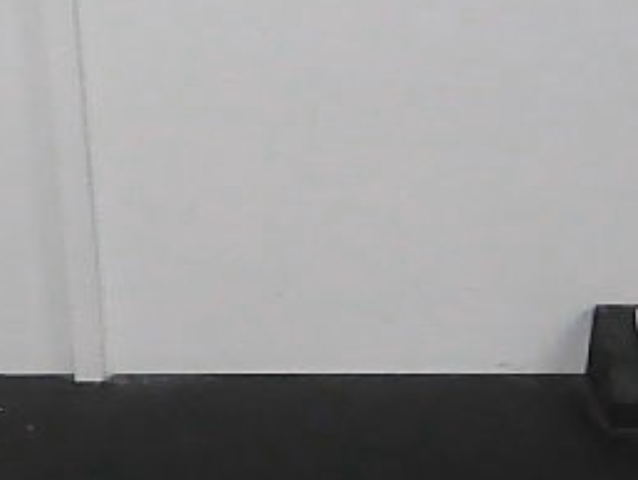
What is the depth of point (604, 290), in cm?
103.2
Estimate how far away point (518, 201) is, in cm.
100.1
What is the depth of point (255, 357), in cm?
107.0
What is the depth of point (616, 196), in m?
0.999
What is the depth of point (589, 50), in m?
0.947
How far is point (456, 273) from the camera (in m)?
1.031
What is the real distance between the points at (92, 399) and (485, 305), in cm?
34.4
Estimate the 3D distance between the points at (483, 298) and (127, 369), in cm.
31.6
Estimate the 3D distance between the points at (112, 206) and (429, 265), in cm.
26.9
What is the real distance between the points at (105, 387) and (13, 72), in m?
0.275
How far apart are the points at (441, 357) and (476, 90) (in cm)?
23.9
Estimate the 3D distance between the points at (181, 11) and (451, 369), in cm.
38.2
